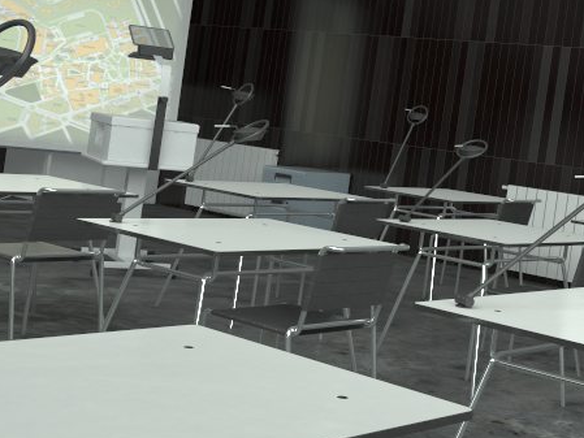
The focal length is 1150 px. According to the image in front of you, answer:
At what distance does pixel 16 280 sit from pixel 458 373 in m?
2.59

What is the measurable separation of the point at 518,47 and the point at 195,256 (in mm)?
5078

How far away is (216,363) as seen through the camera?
2.05 m

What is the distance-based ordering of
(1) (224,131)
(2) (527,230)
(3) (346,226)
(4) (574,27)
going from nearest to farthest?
(2) (527,230)
(3) (346,226)
(4) (574,27)
(1) (224,131)

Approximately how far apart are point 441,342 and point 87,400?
4.25 metres

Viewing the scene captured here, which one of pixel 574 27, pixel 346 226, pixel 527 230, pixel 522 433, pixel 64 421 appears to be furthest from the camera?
pixel 574 27

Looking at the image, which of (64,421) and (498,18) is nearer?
(64,421)

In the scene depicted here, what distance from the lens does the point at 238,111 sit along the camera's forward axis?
10615mm

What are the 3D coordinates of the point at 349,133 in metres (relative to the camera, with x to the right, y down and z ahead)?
(0.48, -0.72, 9.69)

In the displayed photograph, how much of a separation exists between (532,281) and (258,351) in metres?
6.53

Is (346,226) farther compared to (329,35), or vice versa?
(329,35)

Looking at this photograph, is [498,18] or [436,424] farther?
[498,18]

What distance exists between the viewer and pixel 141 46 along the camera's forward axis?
6915 millimetres

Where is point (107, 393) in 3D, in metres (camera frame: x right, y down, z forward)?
(-0.27, 0.26, 1.79)

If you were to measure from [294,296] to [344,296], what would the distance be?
310 centimetres

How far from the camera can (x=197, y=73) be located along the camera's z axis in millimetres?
11026

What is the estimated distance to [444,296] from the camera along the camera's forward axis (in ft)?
24.1

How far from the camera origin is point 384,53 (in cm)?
944

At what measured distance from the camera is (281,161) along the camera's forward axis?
10.2m

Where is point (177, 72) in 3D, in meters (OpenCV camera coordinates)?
(-0.99, -1.28, 10.14)

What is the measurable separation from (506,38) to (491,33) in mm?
158

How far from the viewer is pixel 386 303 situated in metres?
6.88

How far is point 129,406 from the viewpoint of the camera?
1733 millimetres
